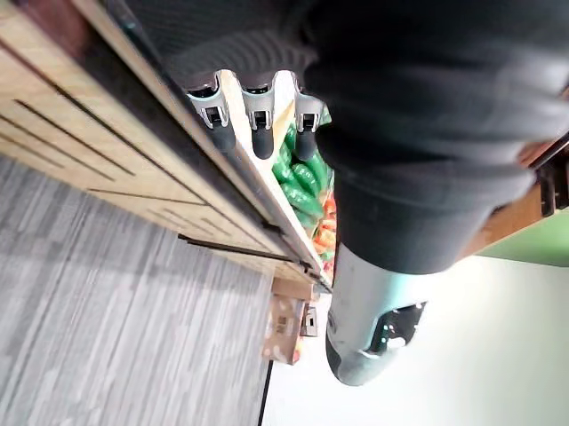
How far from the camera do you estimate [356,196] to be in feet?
0.224

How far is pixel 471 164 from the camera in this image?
5.5cm

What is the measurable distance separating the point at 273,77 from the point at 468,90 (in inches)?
3.34

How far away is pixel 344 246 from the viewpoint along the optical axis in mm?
88

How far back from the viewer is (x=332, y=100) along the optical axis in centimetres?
5.9

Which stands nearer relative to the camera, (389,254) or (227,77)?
(389,254)

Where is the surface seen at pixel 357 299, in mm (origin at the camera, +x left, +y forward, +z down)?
(-22, 93, 27)

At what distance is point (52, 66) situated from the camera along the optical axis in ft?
0.411

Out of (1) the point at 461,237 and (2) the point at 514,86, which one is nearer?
(2) the point at 514,86

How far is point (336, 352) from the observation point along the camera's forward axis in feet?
0.391

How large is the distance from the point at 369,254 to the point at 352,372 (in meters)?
0.071

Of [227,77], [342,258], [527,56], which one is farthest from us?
[227,77]

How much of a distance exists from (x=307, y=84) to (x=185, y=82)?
0.167 ft

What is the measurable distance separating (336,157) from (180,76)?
61 mm

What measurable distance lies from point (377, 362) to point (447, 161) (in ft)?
0.285

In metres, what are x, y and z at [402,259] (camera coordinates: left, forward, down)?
(-0.029, 0.072, 0.010)

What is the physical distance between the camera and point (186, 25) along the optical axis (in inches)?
2.52

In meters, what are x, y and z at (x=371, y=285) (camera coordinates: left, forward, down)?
(-0.024, 0.084, 0.020)

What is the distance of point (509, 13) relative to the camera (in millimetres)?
38

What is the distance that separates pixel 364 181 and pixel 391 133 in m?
0.012

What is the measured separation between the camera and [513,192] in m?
0.060

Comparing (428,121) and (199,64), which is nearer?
(428,121)

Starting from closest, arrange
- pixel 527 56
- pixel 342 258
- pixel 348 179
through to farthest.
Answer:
1. pixel 527 56
2. pixel 348 179
3. pixel 342 258
